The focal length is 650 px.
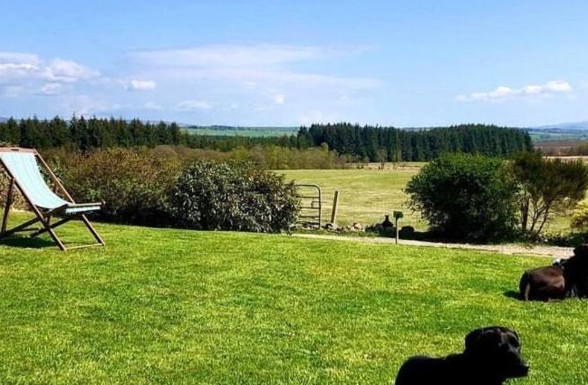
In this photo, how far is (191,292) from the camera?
6364mm

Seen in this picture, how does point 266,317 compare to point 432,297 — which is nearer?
point 266,317

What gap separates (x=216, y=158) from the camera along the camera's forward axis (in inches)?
804

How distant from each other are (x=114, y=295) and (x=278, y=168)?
51.1 m

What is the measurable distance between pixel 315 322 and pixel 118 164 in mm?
12559

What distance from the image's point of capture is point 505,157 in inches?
735

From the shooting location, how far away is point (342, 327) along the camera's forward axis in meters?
5.40

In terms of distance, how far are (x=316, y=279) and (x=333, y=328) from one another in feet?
6.68

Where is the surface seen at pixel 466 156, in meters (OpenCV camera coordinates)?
(4.61, -0.99, 17.83)

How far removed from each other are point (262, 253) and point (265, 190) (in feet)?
25.1

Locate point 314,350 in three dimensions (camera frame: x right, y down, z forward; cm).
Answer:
(14, 112, 471)

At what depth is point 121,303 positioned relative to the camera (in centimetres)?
571

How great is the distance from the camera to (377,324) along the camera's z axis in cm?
556

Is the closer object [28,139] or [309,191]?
[309,191]

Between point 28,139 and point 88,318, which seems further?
point 28,139

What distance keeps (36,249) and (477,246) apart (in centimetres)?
1025

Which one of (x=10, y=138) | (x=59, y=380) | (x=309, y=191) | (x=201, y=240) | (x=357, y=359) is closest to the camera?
(x=59, y=380)

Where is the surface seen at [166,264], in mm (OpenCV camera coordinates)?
(-1541, 861, 7775)

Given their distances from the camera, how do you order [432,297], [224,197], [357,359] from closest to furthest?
[357,359] → [432,297] → [224,197]

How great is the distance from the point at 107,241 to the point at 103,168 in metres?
8.06

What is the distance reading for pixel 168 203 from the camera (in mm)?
15677

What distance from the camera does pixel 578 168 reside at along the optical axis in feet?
57.4

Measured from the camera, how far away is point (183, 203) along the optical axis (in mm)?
15548
